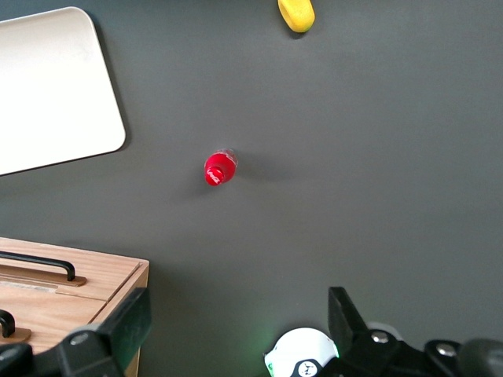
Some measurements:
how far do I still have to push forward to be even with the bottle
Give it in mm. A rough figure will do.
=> 358 millimeters
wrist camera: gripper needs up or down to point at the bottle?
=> up
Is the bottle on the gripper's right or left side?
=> left
